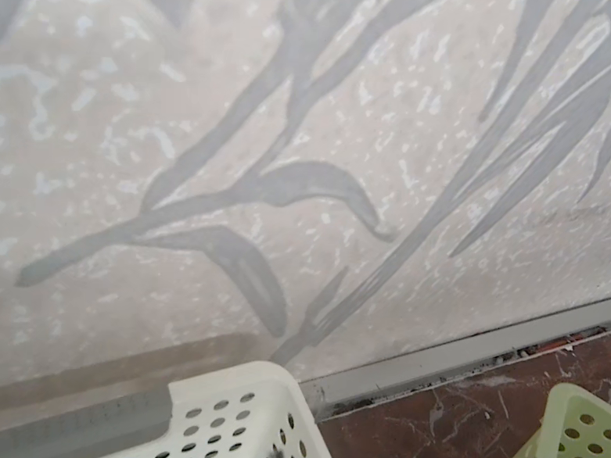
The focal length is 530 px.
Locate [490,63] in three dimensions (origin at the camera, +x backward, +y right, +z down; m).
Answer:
(-0.273, 0.095, -0.081)

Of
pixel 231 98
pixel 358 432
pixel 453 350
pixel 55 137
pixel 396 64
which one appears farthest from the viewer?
pixel 453 350

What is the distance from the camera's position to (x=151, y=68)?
7.71 inches

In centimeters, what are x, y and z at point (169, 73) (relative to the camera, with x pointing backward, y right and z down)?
(-20.1, -5.4, -5.7)

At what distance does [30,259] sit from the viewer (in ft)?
0.755

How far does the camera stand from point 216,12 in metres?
0.192

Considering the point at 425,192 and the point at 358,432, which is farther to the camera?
the point at 358,432

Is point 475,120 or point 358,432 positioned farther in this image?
point 358,432

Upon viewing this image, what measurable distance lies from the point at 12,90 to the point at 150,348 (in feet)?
0.562

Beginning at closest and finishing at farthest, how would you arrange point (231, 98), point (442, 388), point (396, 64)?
1. point (231, 98)
2. point (396, 64)
3. point (442, 388)

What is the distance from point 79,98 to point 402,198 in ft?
0.635

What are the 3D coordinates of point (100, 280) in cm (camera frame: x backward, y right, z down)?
(-25.7, -10.2, 2.3)

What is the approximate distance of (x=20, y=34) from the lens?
16.8 cm

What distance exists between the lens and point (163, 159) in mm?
226

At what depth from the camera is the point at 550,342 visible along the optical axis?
0.500 m

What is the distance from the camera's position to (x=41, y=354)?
272 mm

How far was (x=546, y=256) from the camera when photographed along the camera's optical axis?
455mm

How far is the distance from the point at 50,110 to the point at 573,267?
46.3 cm

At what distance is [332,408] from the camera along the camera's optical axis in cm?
38.7

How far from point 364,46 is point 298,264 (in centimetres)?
13.1

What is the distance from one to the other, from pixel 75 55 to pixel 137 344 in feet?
0.558

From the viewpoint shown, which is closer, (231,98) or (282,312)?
(231,98)

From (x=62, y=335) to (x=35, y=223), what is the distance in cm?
7.5
